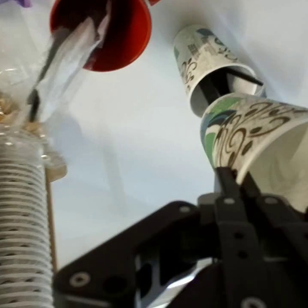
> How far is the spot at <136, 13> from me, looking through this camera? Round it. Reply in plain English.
From the lens, the spot at <136, 13> is about 31 cm away.
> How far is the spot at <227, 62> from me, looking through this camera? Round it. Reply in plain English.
From the lens, the spot at <227, 62> is about 35 cm away.
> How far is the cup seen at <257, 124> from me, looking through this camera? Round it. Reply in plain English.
From the lens, the cup seen at <257, 124> is about 16 cm away.
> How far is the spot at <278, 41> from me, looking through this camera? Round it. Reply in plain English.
From the lens, the spot at <278, 41> is about 47 cm away.
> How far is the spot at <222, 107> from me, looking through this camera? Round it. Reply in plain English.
From the lens, the spot at <222, 107> is about 22 cm away.
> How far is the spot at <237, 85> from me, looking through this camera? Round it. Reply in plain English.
From the lens, the spot at <237, 85> is about 40 cm away.
